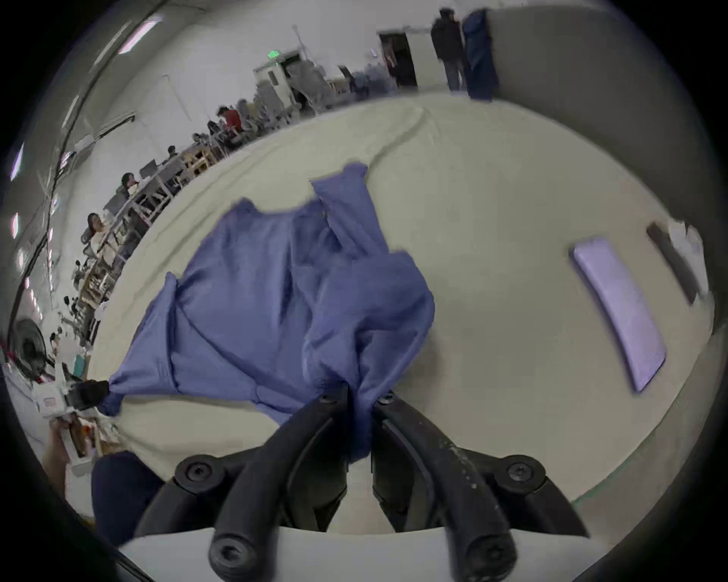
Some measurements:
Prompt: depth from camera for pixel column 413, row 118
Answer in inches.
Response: roughly 18.0 in

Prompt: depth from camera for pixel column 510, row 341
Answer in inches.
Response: roughly 5.1 in

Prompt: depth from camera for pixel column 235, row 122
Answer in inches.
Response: roughly 113.8 in

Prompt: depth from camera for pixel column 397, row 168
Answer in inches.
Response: roughly 11.5 in

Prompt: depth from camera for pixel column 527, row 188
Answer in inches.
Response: roughly 8.2 in

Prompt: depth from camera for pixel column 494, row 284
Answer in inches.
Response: roughly 6.1 in

